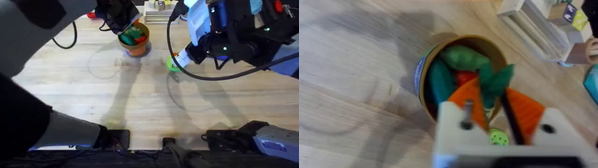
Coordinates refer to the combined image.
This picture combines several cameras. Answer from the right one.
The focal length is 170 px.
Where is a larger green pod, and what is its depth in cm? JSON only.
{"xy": [463, 57], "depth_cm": 23.8}
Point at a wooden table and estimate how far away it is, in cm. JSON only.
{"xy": [351, 79], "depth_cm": 25.9}
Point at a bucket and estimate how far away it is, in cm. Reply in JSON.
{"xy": [421, 76], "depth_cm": 20.5}
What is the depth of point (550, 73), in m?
0.44
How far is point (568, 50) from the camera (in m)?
0.37
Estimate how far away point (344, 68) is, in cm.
25.3
